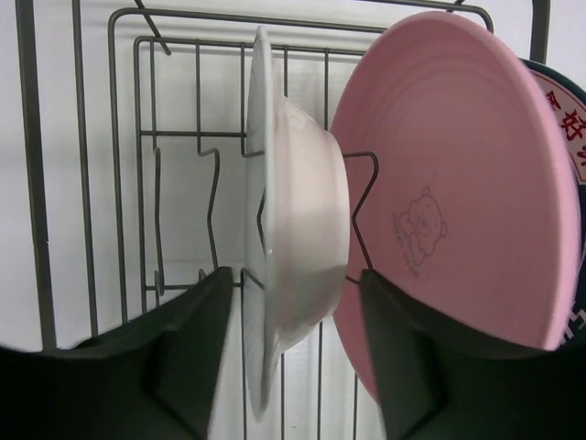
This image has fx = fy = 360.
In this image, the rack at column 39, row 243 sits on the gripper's left.
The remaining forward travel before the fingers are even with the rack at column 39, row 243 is 2.1 cm.
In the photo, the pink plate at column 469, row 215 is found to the right of the gripper.
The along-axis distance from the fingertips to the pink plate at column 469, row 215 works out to 2.1 cm.
